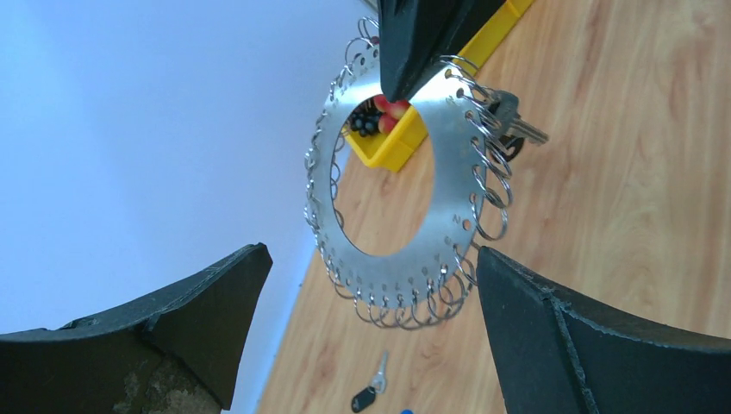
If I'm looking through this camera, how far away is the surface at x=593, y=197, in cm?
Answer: about 37.3 centimetres
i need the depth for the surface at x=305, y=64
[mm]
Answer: about 739 millimetres
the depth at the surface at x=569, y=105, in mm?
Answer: about 434 millimetres
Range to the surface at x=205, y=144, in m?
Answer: about 0.632 metres
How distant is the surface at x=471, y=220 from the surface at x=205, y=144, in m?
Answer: about 0.591 metres
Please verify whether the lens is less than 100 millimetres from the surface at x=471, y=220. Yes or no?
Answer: no
